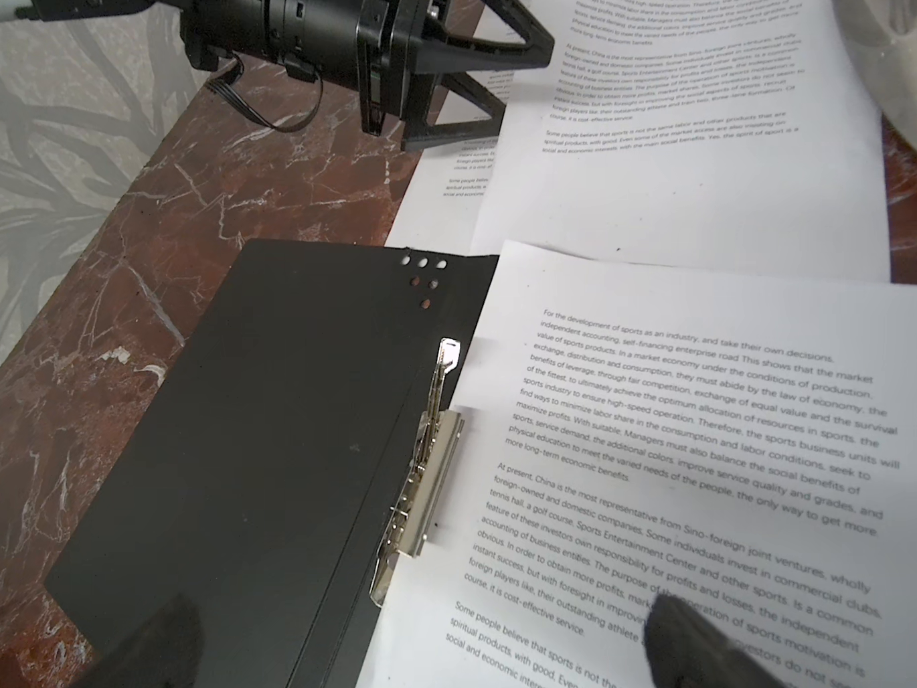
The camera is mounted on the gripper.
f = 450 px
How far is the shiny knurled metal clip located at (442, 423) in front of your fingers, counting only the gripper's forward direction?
roughly 132 mm
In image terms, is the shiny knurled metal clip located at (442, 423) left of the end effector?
no
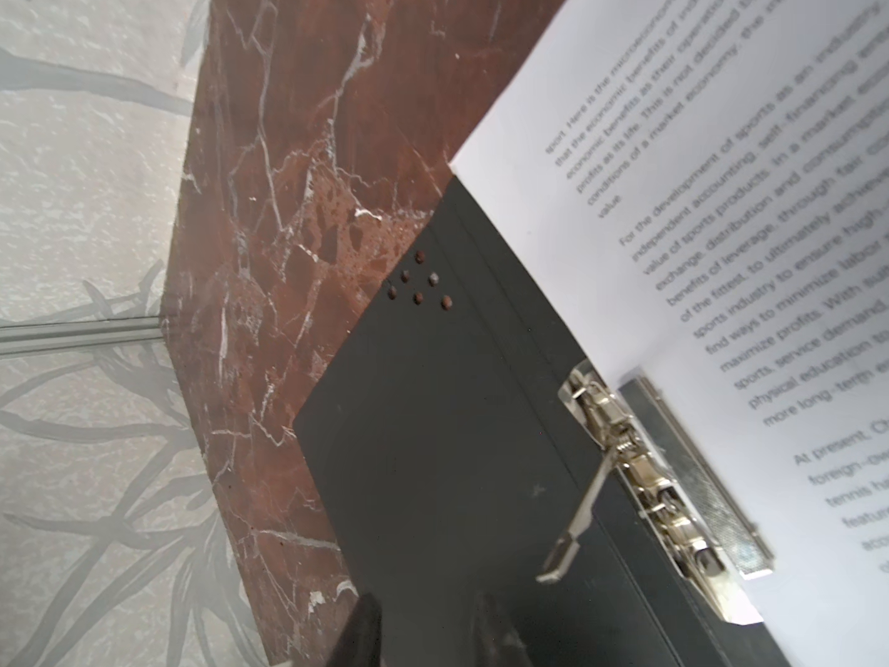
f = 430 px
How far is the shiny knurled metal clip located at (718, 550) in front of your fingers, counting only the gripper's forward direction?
roughly 40 mm
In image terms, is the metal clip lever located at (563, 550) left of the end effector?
no
